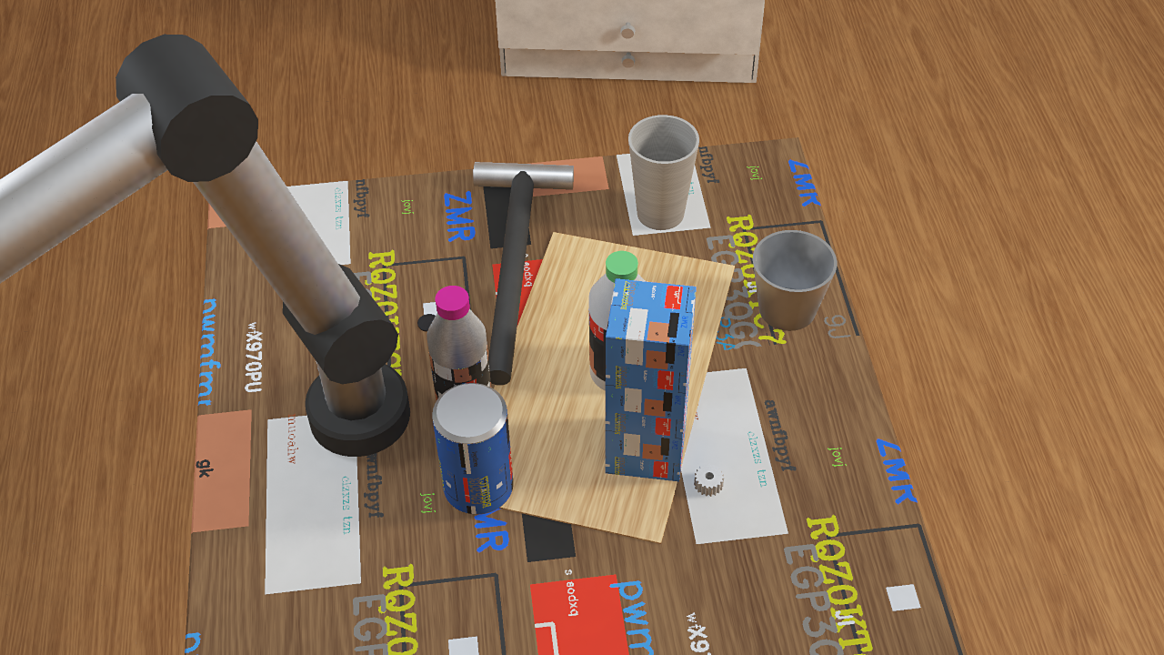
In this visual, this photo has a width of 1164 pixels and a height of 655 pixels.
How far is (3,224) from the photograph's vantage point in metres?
0.977

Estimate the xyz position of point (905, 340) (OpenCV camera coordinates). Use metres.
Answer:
(0.566, 0.023, 2.535)

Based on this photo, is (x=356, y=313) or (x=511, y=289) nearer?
(x=356, y=313)

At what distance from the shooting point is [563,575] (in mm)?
1307

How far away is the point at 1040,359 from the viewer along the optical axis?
250.4 cm

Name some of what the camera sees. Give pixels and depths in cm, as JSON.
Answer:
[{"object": "hammer", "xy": [515, 248], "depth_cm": 152.7}, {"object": "bottle", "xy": [456, 343], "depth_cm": 131.0}]

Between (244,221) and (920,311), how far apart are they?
1689mm

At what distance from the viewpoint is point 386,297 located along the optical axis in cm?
152.3

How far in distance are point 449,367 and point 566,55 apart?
1710mm

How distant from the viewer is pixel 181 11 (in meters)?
3.147

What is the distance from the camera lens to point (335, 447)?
4.533 ft

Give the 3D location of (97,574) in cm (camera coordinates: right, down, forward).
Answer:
(-75.3, 38.4, 225.4)

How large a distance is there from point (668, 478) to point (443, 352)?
245mm

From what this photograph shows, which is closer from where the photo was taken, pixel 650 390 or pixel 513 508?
pixel 650 390

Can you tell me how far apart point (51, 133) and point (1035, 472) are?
1982 mm

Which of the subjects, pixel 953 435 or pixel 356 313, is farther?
pixel 953 435

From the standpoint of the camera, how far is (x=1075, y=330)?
2.545 metres

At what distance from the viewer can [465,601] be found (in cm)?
129.1
